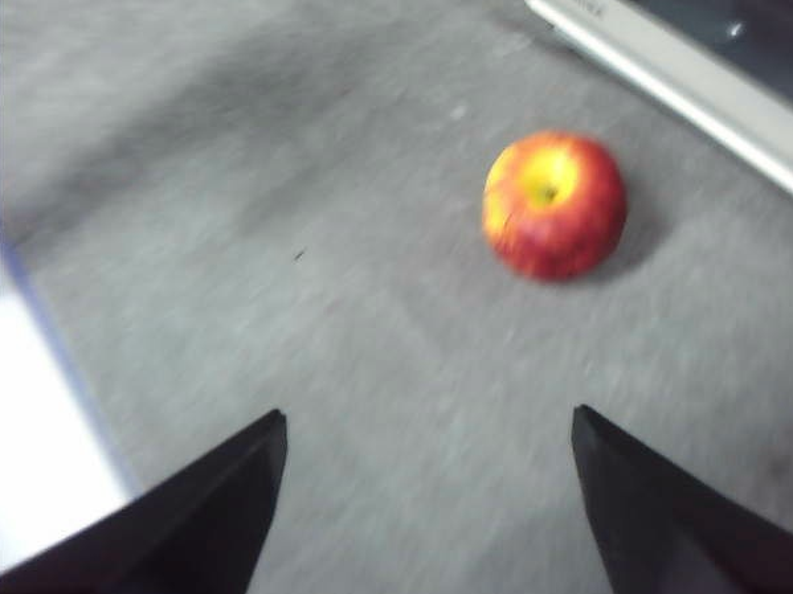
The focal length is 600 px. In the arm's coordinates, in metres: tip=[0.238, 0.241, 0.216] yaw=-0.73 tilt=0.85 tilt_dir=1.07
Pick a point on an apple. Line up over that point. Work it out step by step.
Apple: pixel (555, 200)
Where the gripper would land: (523, 514)
Error right in the picture: about 0.029 m
Error up in the picture: about 0.133 m
Picture right, in the arm's axes = (cos(yaw), sin(yaw)) = (cos(-0.73), sin(-0.73)) = (0.745, -0.667)
Picture up, in the arm's axes = (-sin(yaw), cos(yaw)) = (0.667, 0.745)
Move = error right * picture right + error up * picture up = 0.029 * (0.745, -0.667) + 0.133 * (0.667, 0.745) = (0.110, 0.080) m
Goal = tip + move = (0.238, 0.241) + (0.110, 0.080) = (0.348, 0.321) m
Distance to move = sqrt(0.110^2 + 0.080^2) = 0.136 m
Already lined up (within 0.02 m)? 0.136 >= 0.02, so no
